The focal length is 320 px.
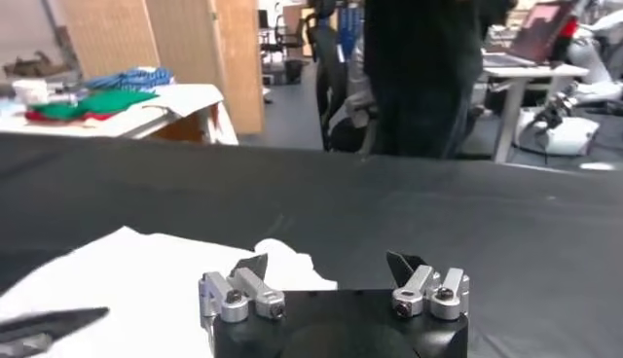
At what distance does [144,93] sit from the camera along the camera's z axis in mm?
1030

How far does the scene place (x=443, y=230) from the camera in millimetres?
397

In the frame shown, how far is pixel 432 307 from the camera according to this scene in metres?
0.139

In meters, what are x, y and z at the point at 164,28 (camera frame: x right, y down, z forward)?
(-1.011, -1.050, 2.148)

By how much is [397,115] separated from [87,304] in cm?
92.3

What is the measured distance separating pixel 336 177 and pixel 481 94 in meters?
3.563

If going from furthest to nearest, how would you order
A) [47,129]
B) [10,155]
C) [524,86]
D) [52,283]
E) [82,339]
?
[524,86] → [47,129] → [10,155] → [52,283] → [82,339]

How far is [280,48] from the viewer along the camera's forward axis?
573.7 centimetres

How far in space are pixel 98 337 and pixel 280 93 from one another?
4423 millimetres

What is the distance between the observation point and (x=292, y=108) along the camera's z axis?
3.806 m

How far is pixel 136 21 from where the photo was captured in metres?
2.132

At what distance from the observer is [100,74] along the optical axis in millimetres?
2260

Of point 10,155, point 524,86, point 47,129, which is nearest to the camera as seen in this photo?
point 10,155

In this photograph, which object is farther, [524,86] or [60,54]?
[60,54]

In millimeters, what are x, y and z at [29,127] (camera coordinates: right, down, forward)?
(-749, -148, 836)

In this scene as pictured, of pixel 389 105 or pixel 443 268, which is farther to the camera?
pixel 389 105

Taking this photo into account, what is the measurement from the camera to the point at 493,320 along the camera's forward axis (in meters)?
0.281

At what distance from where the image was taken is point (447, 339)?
12.5cm

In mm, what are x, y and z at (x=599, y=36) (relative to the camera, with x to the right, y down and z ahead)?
(1910, -985, 2126)

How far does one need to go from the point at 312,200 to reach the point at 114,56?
95.12 inches

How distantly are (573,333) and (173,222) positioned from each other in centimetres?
45.0

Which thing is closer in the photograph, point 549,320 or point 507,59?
point 549,320

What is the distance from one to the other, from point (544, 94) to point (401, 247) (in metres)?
3.706
